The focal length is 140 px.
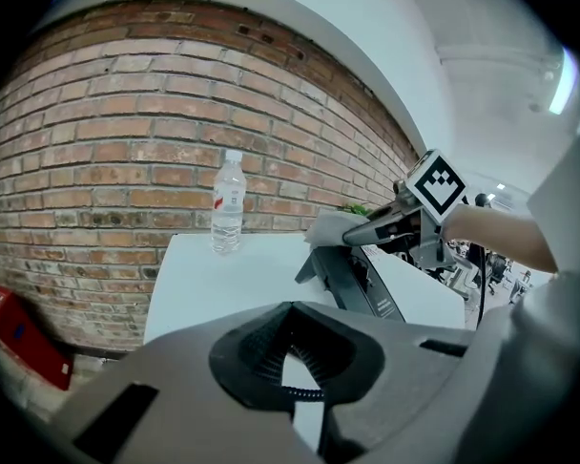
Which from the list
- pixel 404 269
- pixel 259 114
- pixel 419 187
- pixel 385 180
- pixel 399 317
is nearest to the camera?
pixel 419 187

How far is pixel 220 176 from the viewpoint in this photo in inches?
10.00

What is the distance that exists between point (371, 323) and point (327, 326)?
0.03 meters

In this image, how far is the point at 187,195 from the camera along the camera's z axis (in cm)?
32.9

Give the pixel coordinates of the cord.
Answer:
[301,390]

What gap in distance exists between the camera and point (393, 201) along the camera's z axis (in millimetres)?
219

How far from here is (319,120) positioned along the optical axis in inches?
16.67

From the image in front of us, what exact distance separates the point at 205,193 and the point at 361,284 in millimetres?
416

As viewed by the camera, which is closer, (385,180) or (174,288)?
(174,288)

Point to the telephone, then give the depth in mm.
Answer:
[363,280], 214 mm

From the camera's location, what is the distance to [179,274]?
223 millimetres

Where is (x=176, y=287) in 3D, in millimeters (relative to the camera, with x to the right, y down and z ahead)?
(-188, 93, 194)

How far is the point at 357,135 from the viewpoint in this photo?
0.53 metres

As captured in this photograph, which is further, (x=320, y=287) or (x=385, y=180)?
(x=385, y=180)

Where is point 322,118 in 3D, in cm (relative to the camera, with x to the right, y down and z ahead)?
(11.7, -40.0, 42.7)

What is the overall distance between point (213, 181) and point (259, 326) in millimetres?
388

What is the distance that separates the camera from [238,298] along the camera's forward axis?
0.22 metres

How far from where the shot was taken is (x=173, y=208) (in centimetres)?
32.0

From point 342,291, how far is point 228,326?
0.535 ft
